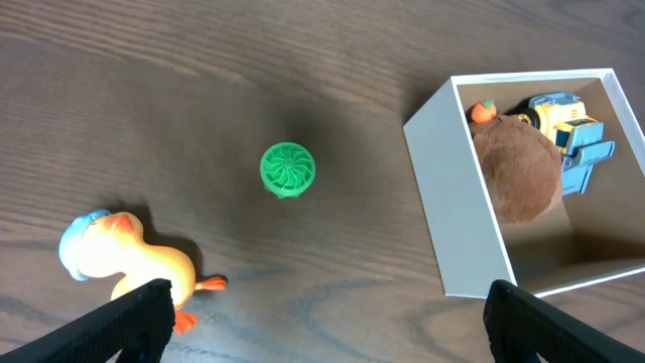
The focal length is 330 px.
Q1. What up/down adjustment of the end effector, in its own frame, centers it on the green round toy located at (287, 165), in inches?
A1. The TCP, moving up or down in the gripper frame to center on the green round toy located at (287, 165), needs to go 1.9in down.

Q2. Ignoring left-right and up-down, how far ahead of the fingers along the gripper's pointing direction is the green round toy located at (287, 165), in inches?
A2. Measured along the approach axis, the fingertips are short of the green round toy located at (287, 165) by 8.1in.

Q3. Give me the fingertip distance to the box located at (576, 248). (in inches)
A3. The straight-line distance between the gripper tips and the box located at (576, 248) is 15.9in.

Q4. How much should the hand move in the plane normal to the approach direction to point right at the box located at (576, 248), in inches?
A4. To center the box located at (576, 248) on the tool axis, the gripper moves 11.4in right and 6.3in down.

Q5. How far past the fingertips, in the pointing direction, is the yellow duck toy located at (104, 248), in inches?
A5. Counting only the direction the gripper points, the yellow duck toy located at (104, 248) is ahead of the jaw tips by 4.9in.

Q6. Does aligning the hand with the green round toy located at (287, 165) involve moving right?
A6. No.

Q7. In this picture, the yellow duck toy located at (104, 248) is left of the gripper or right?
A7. Horizontally, the yellow duck toy located at (104, 248) is offset from the gripper to the left.

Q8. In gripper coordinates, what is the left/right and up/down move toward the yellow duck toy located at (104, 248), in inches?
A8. In the gripper frame, pointing the fingers straight at the yellow duck toy located at (104, 248) calls for a shift of 6.4in left and 3.1in down.

